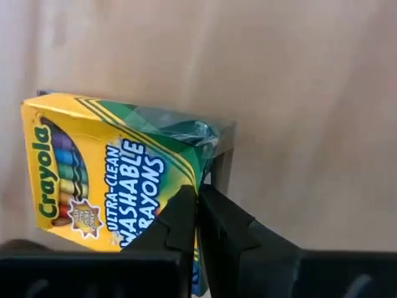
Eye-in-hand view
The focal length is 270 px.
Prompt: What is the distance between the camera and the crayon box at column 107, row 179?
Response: 4.6 in.

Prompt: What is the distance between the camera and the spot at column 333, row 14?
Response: 4.3 in.

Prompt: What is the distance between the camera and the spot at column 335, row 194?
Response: 5.1 in.

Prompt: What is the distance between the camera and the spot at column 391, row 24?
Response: 4.2 in.

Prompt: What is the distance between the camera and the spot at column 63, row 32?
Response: 5.1 in.

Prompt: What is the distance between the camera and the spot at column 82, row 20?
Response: 4.9 in.

